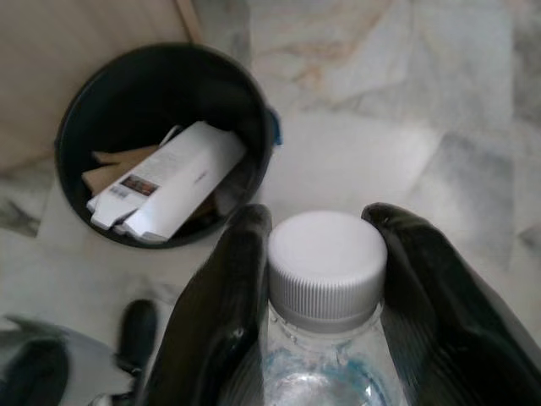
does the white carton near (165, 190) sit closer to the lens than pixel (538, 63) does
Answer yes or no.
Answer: yes
